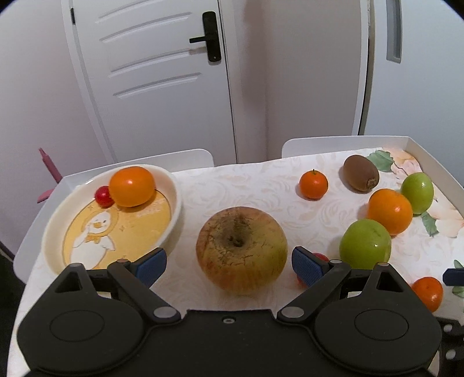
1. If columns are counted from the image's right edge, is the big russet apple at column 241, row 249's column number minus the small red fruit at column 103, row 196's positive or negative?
negative
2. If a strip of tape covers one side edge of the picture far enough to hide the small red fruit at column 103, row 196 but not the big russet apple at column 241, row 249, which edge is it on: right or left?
left
